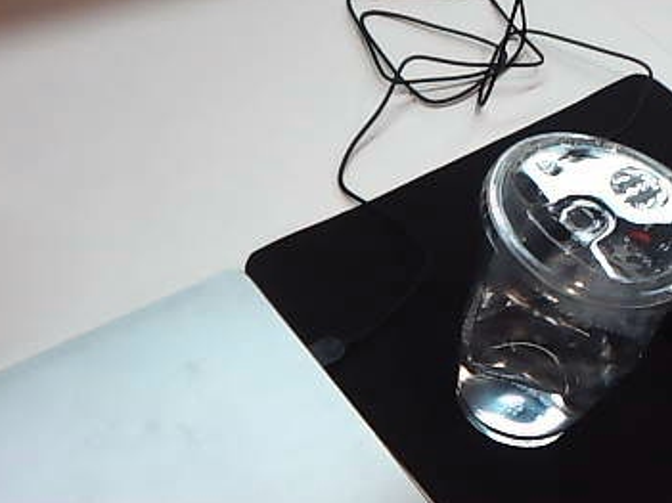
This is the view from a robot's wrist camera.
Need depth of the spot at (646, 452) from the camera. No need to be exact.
around 44 cm

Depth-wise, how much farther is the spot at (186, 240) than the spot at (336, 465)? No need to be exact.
around 11 cm

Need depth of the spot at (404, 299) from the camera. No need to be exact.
around 49 cm

